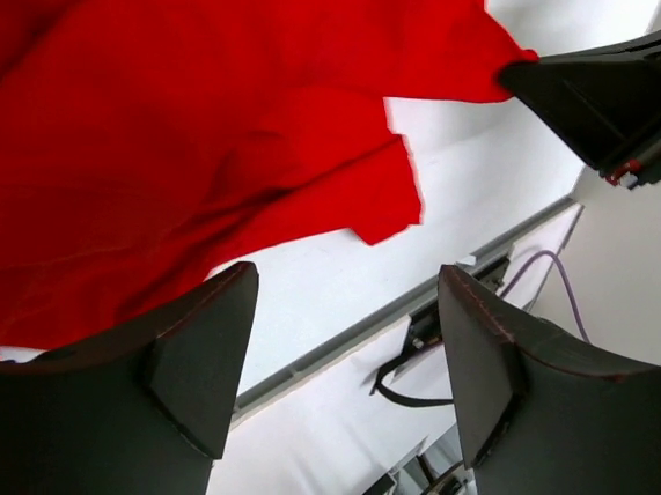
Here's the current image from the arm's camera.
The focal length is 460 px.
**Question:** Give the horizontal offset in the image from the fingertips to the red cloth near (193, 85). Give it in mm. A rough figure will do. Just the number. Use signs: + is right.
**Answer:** -51

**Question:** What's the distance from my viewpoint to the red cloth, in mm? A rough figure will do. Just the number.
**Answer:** 150

